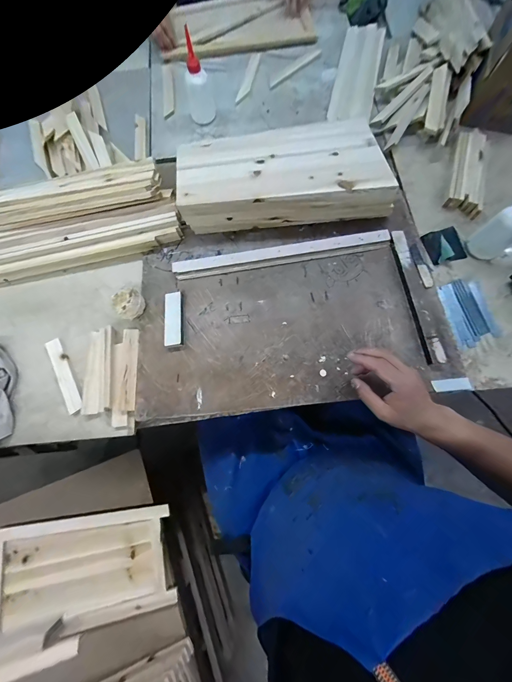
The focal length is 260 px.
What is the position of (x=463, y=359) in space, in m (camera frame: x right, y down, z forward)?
(0.374, 0.033, 0.467)

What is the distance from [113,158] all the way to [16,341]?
49.2 centimetres

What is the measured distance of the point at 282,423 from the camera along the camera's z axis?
1.833 feet

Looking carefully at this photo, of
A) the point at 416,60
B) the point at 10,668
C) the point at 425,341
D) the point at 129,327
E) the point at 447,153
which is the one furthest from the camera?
the point at 416,60

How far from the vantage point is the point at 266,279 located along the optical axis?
533 millimetres

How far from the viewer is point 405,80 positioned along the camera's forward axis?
672 millimetres

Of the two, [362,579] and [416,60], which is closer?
[362,579]

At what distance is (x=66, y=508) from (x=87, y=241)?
27.34 inches

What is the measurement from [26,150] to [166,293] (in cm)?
58.6

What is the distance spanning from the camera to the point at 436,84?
65.4 cm

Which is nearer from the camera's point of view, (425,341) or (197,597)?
(425,341)

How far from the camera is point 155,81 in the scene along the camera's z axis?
72.8 cm

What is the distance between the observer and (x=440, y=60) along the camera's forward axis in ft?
2.223

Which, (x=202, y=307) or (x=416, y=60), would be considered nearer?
(x=202, y=307)

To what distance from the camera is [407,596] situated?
0.682 ft

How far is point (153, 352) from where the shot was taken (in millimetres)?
501

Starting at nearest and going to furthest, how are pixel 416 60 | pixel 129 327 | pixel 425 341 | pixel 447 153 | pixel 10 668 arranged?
pixel 10 668 → pixel 425 341 → pixel 129 327 → pixel 447 153 → pixel 416 60

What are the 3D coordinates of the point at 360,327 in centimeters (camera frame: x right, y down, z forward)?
(19.9, -2.6, 49.3)

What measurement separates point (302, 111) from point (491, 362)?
751mm

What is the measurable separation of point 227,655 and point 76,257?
1.147 meters

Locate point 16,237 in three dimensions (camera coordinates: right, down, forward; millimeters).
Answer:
(-514, -221, 556)

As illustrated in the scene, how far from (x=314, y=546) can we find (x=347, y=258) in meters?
0.494

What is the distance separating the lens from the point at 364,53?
74.9 centimetres
